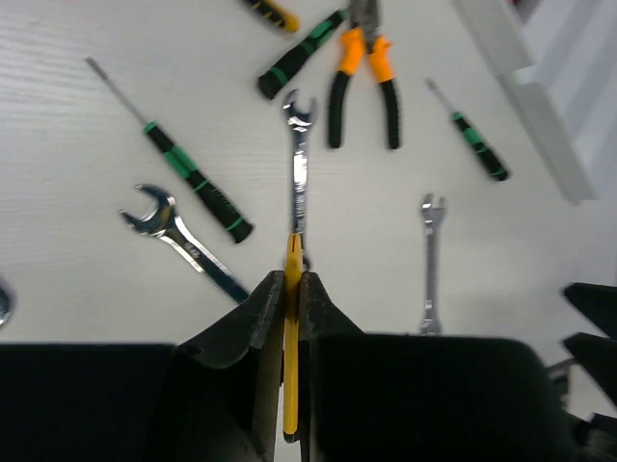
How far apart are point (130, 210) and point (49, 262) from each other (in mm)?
55

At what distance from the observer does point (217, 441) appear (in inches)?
2.35

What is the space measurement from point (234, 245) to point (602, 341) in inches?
9.16

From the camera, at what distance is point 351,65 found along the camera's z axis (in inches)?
11.78

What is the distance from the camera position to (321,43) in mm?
287

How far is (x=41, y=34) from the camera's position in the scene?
0.682 ft

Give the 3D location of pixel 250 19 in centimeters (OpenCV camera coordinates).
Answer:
(-3.8, -15.5, 26.5)

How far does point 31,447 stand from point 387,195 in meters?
0.335

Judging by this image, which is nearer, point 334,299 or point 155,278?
point 155,278

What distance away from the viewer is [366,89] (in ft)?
1.053

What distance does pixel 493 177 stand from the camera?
0.417 metres

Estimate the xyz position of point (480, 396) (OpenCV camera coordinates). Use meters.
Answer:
(0.014, 0.013, 0.030)

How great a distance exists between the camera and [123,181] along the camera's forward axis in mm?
236

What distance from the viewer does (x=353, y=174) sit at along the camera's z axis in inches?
12.73

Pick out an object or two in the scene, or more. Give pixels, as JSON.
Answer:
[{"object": "yellow utility knife", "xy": [291, 385]}]

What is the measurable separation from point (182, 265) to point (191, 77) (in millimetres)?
127

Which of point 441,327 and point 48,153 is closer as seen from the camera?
point 48,153

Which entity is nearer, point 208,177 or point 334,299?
point 208,177
